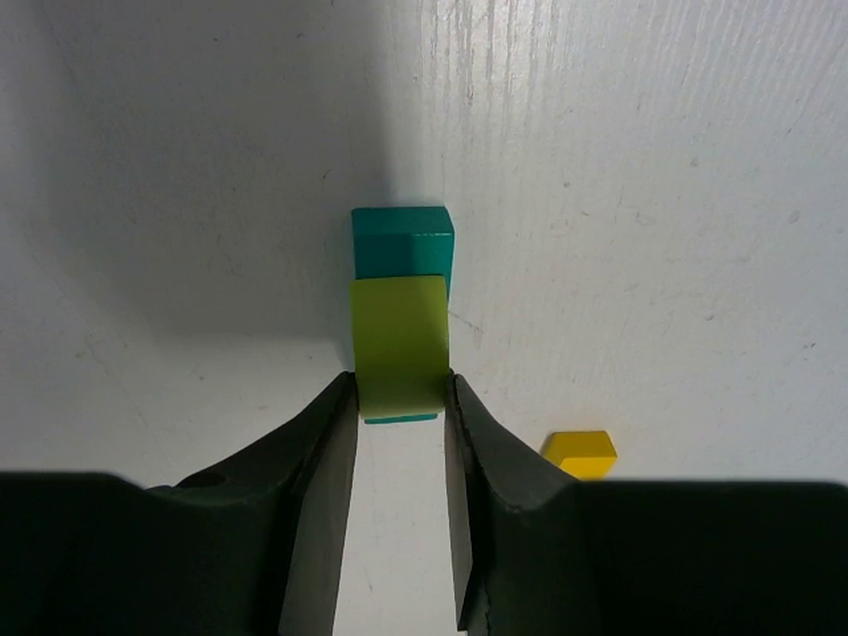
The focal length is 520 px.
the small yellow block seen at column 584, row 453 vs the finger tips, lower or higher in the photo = lower
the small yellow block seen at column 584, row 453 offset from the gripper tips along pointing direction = 12 mm
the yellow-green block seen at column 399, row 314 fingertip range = 26 mm
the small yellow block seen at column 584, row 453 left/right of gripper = right
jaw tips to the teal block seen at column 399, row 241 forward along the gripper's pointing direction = 15 mm
